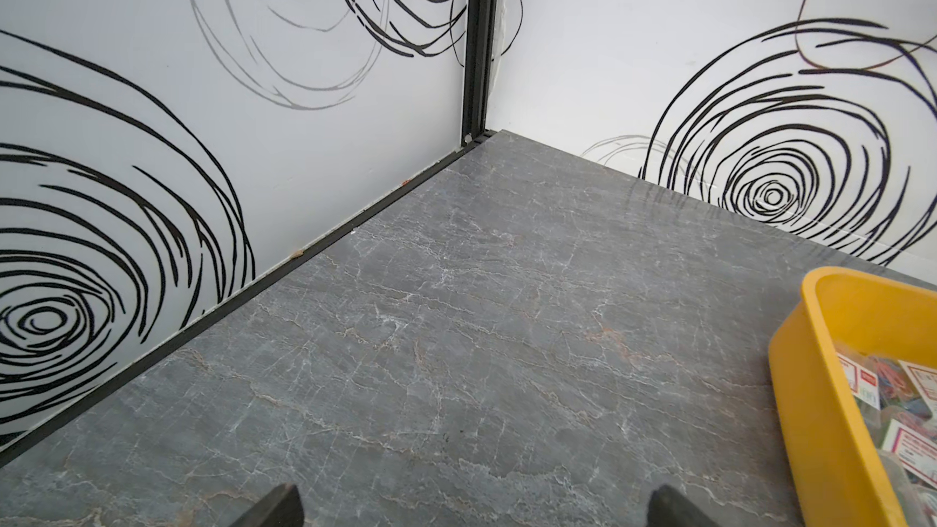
whats the distance to the yellow box at pixel <882, 316> from the gripper fingers
Report lengths in centimeters.

The yellow box at pixel <882, 316> sits 36.3 cm from the gripper's fingertips.

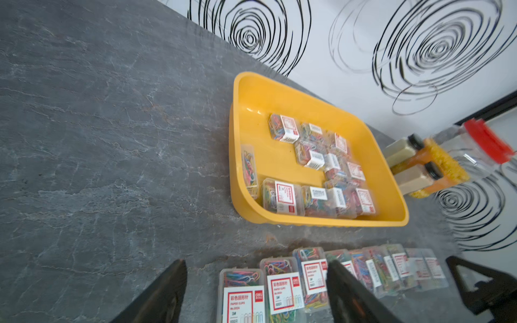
whats the distance to the yellow tray at pixel <262, 97> from the gripper fingers
Report lengths in centimeters.

The yellow tray at pixel <262, 97> sits 31.1 cm from the gripper's fingertips.

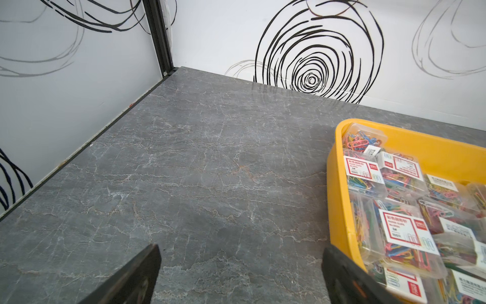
whats the distance to the yellow box at pixel <434, 150> from the gripper fingers
Report lengths in centimeters.

The yellow box at pixel <434, 150> sits 36.2 cm from the gripper's fingertips.

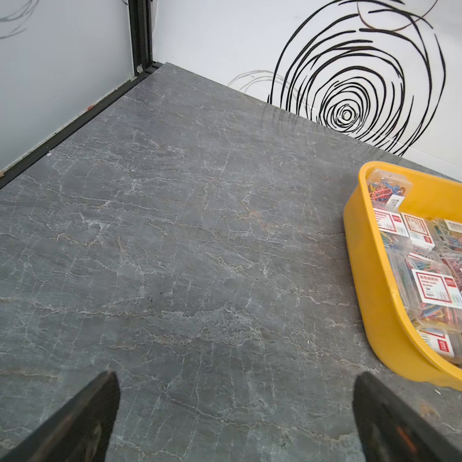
whats the distance to the yellow box at pixel <452, 196> from the gripper fingers
Report lengths in centimeters.

The yellow box at pixel <452, 196> sits 41.4 cm from the gripper's fingertips.

